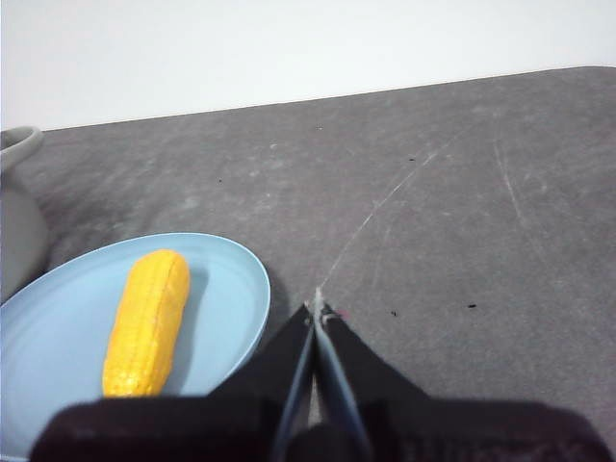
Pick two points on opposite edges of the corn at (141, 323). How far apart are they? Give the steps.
True size ≈ 3.8 cm
Endpoints: (116, 318), (177, 332)
Apparent size = √((177 − 116)² + (332 − 318)²) = 63 px
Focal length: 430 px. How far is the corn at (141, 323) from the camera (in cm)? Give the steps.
Depth = focal length × true size / apparent size = 430 × 3.8 / 63 = 25.9 cm
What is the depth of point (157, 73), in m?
0.730
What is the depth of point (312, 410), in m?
0.214
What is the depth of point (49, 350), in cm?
30.0
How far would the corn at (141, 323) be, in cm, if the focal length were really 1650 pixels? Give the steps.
Depth = focal length × true size / apparent size = 1650 × 3.8 / 63 = 99.5 cm
